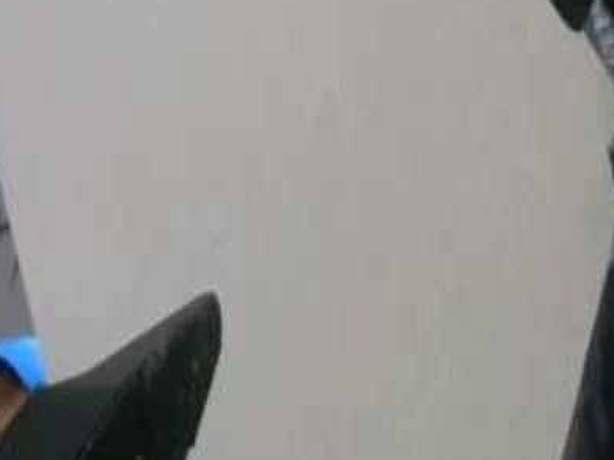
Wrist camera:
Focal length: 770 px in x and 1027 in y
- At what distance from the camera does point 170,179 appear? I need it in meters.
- Approx. 0.420 m.
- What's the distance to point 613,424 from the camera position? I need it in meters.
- Approx. 0.126 m.
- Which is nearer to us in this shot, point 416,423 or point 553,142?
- Point 553,142.
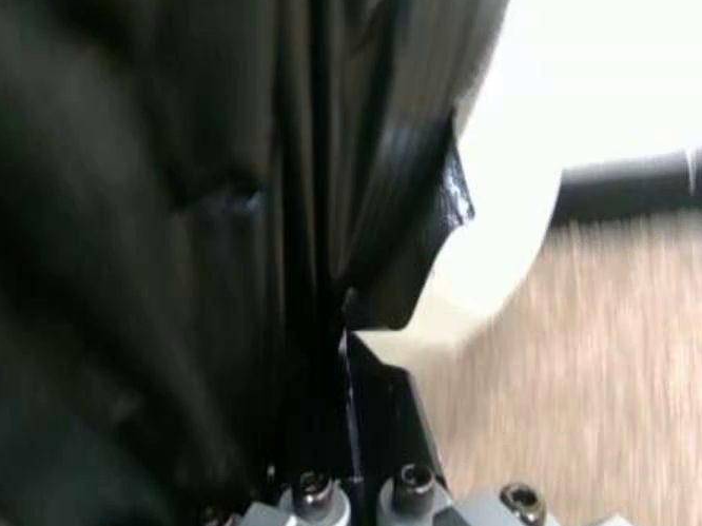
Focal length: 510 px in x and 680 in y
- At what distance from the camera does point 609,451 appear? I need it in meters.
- Approx. 0.351 m.
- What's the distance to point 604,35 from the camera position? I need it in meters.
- Approx. 0.378 m.
